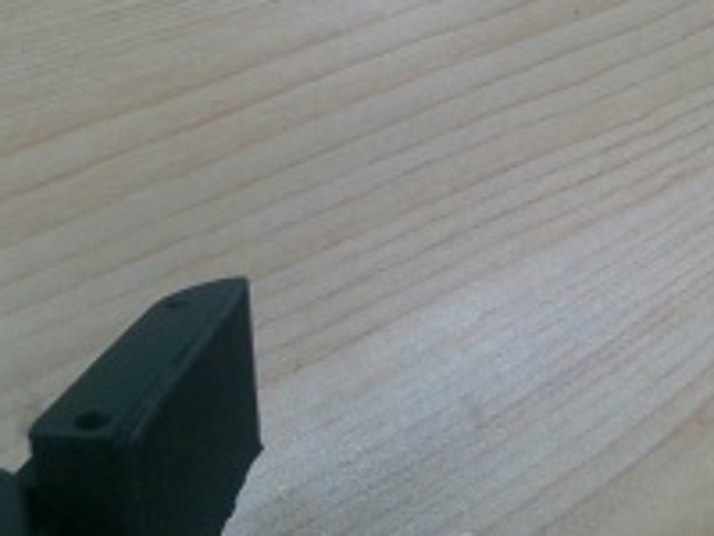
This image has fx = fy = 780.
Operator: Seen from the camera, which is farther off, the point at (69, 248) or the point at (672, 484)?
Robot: The point at (69, 248)
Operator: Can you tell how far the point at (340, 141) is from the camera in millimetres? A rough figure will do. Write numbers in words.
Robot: One hundred eighty-two millimetres
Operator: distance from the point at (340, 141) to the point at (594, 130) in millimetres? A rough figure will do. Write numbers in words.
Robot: Sixty-two millimetres
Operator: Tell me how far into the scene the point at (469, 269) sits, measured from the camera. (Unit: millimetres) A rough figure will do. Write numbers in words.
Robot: One hundred sixty-six millimetres
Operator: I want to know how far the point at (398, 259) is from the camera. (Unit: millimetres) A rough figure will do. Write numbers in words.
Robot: One hundred sixty-seven millimetres
